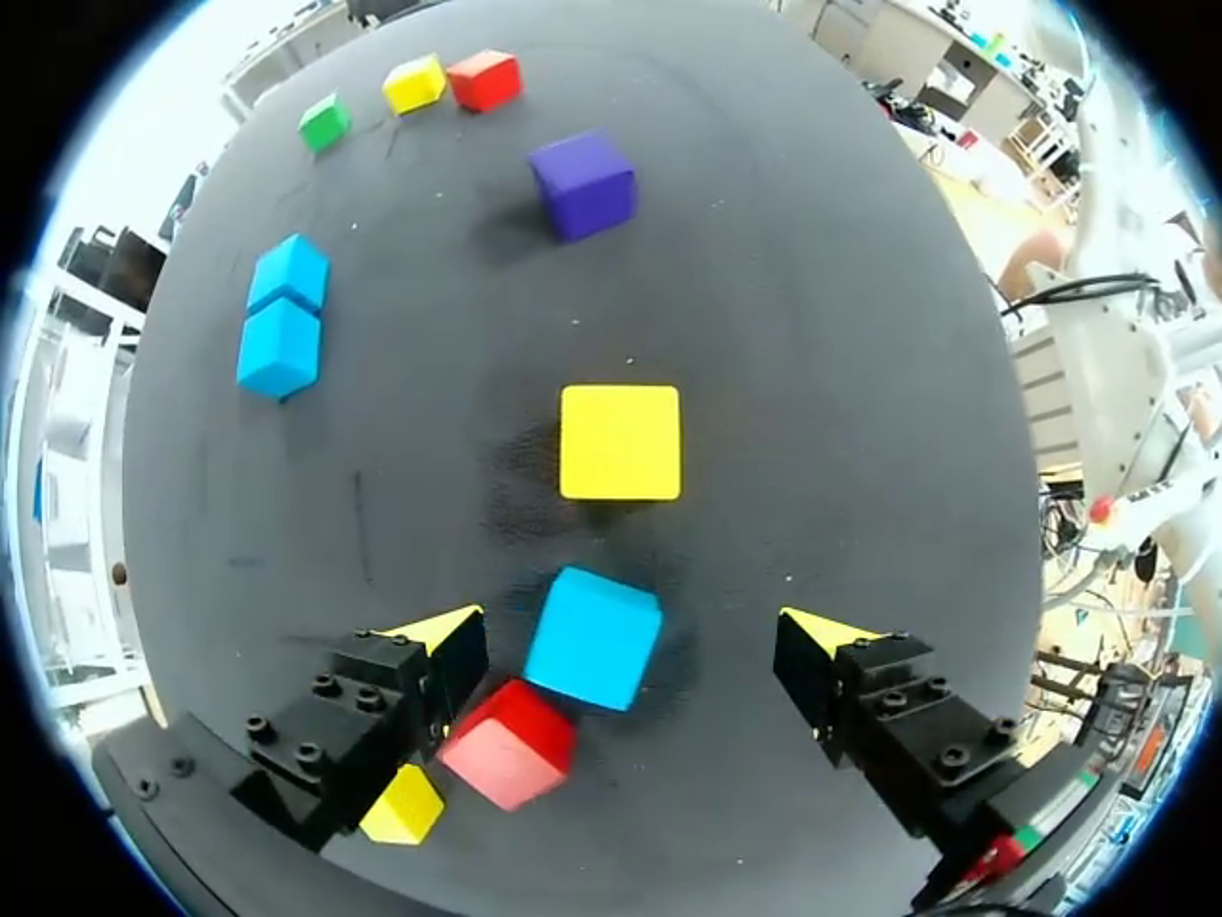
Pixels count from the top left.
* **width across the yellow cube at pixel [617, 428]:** 3 cm
